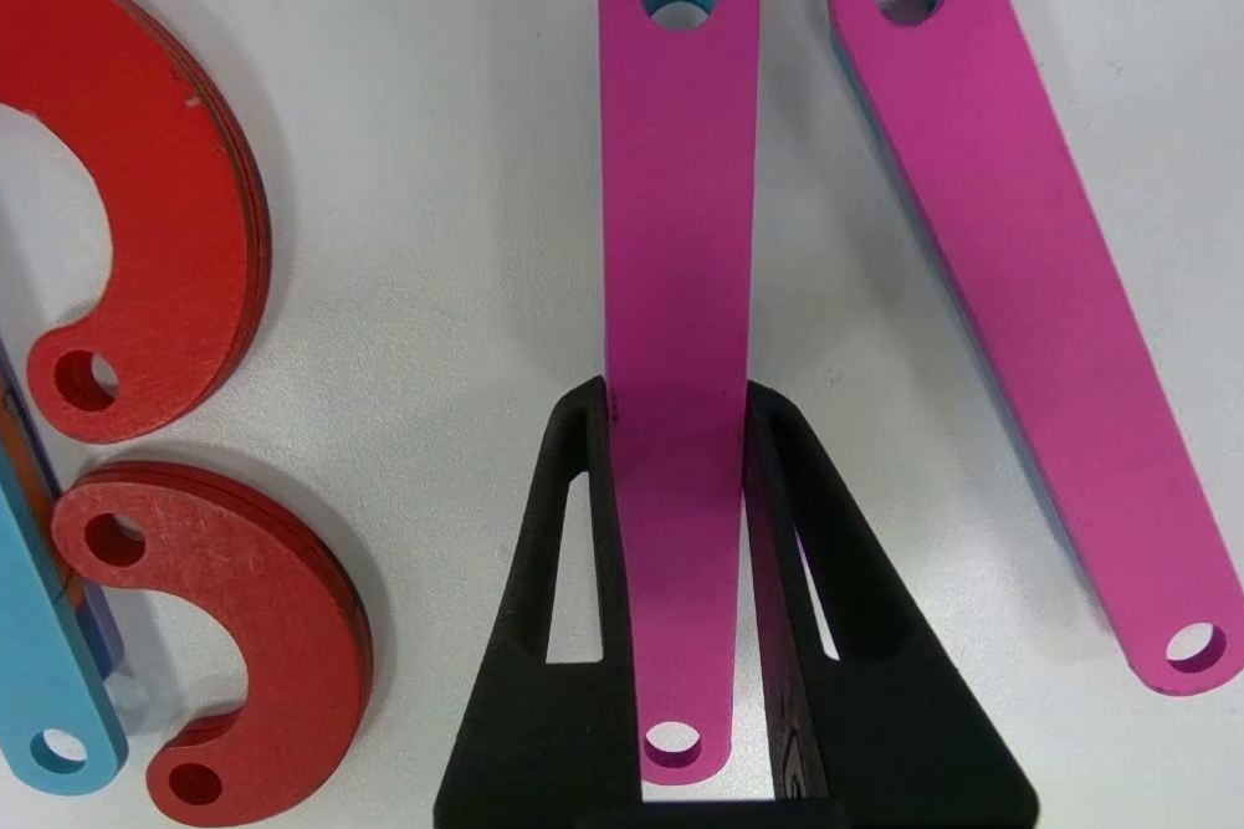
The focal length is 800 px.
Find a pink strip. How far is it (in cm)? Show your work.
Position in the image: (960, 107)
Edges: (990, 359), (1125, 296)
Size in the image = √((1125 − 990)² + (359 − 296)²) = 149 px
True size ≈ 2.0 cm
Depth = focal length × true size / size in the image = 800 × 2.0 / 149 = 10.7 cm
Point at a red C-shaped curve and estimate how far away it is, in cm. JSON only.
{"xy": [164, 530], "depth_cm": 13.0}
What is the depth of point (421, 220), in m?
0.123
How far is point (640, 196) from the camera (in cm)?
10.2
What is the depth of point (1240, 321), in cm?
12.6
